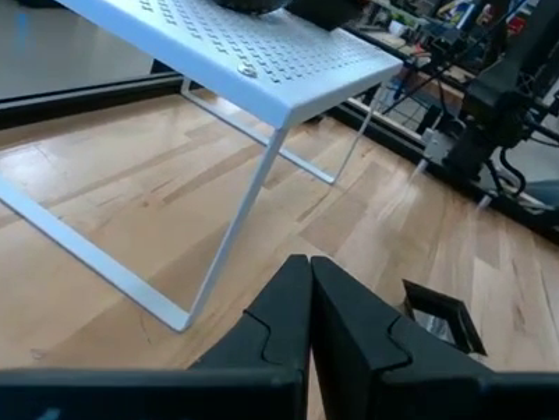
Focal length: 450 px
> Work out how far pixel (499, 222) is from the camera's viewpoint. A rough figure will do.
Roughly 65 cm.
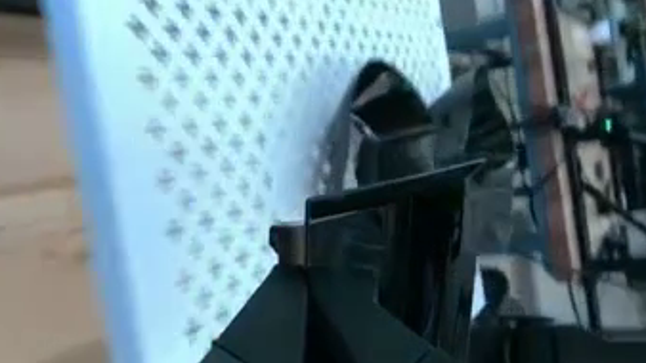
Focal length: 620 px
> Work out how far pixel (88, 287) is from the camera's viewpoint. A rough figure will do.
Roughly 33 cm.
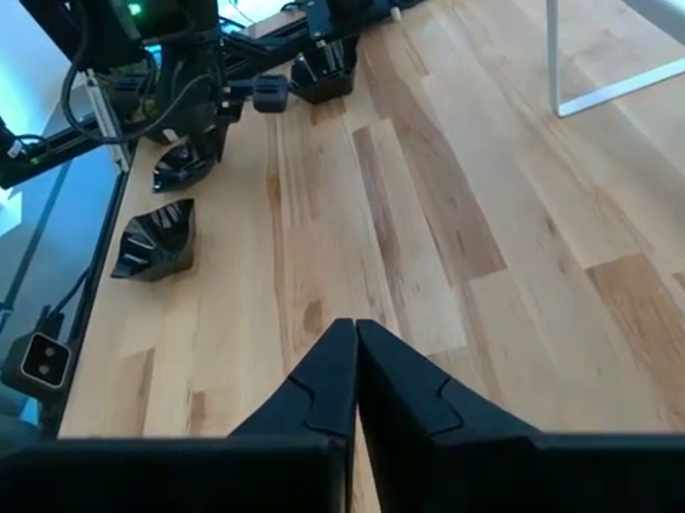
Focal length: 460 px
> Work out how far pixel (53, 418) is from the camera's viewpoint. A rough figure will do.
Roughly 41 cm.
